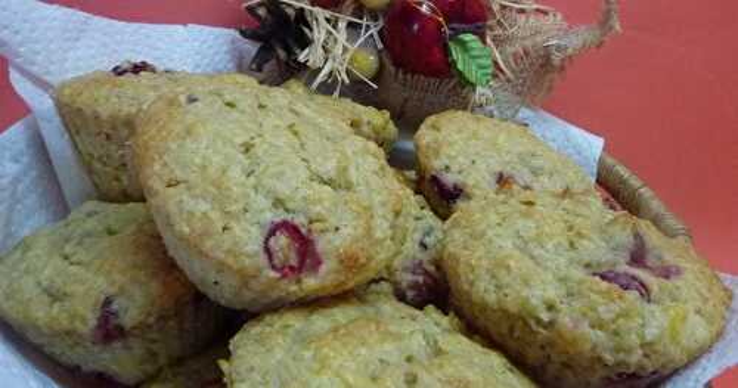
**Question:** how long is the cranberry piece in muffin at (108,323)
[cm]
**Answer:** 1.2 centimeters

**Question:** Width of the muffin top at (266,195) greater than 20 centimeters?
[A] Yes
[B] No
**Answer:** B

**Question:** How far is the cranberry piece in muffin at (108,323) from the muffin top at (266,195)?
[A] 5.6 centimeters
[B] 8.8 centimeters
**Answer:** A

